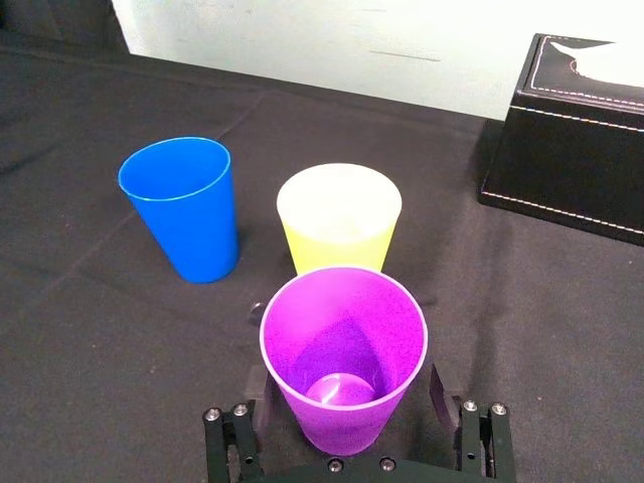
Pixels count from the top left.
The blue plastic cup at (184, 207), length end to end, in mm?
92 millimetres
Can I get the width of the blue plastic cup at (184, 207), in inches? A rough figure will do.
2 inches
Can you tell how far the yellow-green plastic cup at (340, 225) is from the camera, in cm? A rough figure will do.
25 centimetres
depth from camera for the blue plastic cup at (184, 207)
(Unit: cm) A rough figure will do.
22 centimetres
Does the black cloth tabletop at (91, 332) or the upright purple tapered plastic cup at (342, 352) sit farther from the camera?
The black cloth tabletop
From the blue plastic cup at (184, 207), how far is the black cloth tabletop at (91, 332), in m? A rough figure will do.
0.11 metres
